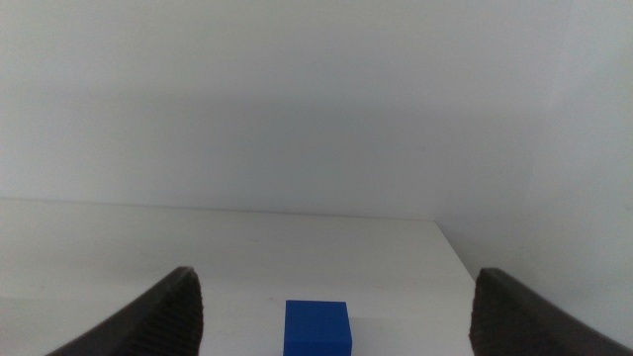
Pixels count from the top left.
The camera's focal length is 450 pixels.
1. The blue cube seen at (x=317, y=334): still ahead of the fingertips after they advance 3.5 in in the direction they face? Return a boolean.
true
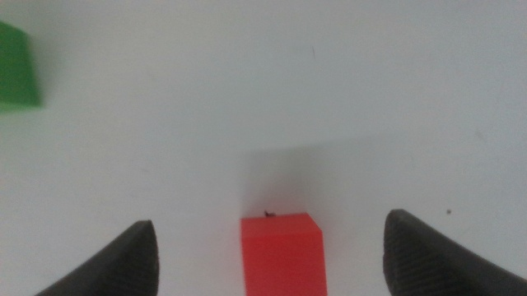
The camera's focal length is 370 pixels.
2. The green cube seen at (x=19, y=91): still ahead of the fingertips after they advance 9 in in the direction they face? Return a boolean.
false
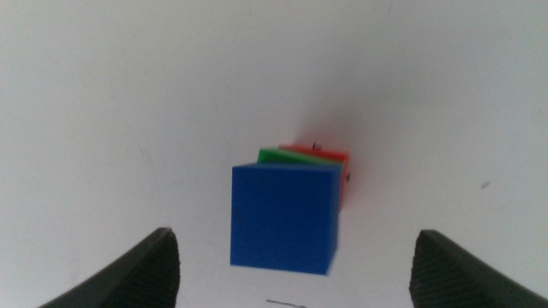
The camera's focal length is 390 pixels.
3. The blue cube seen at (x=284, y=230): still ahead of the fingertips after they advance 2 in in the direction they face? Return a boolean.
true
